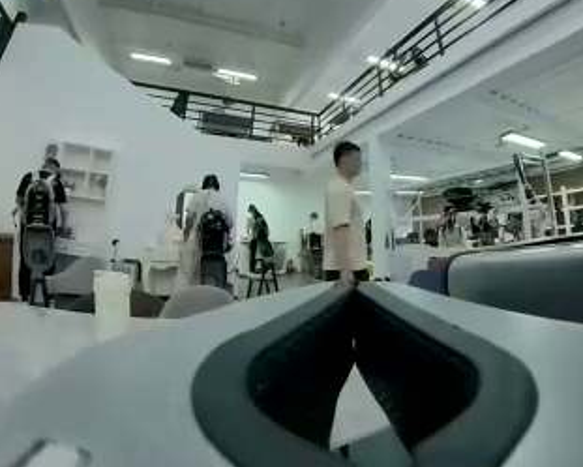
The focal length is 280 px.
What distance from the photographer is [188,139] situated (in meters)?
3.91

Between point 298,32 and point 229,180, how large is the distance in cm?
464.3

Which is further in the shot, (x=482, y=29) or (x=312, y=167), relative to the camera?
(x=312, y=167)

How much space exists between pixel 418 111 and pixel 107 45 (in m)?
8.67

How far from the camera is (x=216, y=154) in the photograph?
4.11 m

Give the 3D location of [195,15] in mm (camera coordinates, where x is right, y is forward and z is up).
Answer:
(-2617, 5527, 5025)

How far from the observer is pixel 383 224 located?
376.6 centimetres

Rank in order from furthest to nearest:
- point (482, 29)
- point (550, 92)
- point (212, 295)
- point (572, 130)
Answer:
point (572, 130)
point (550, 92)
point (482, 29)
point (212, 295)

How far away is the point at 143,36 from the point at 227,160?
5.63m

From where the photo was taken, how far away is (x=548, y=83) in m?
2.12

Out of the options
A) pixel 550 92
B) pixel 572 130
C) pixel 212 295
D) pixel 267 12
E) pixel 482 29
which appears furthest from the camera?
pixel 267 12

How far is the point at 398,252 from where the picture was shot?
2.97 m

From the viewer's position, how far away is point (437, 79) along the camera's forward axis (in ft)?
8.40

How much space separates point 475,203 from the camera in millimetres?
2475

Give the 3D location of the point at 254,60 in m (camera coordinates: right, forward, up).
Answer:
(-1.283, 7.259, 4.889)

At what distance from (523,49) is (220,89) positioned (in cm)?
888.4

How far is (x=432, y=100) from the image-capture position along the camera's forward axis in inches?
107.13

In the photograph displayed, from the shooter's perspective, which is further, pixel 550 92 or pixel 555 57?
pixel 550 92

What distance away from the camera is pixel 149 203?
372.4 cm

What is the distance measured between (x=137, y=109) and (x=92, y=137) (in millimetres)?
716

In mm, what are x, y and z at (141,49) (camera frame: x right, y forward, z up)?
(-4717, 6917, 4984)

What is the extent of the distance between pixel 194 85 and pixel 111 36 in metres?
2.96

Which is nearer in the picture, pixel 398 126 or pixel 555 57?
pixel 555 57
